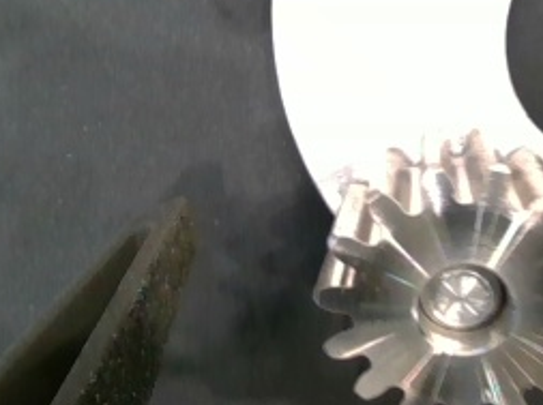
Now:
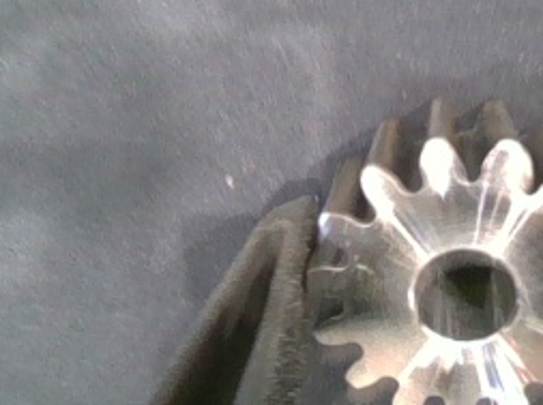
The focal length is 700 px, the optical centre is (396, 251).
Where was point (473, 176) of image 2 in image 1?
moved
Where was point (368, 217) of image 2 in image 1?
moved
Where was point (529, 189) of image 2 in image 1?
moved
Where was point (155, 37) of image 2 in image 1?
out of view
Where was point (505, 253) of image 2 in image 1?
moved
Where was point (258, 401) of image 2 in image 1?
on the gripper
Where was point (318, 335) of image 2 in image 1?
on the gripper
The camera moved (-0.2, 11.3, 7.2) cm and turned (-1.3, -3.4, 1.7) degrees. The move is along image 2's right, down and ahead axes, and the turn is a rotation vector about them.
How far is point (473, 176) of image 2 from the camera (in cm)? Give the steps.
Match in image 1: it moved, so can't triangulate
Estimated depth ≈ 10.0 cm
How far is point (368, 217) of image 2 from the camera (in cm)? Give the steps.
Match in image 1: it moved, so can't triangulate
Estimated depth ≈ 10.3 cm
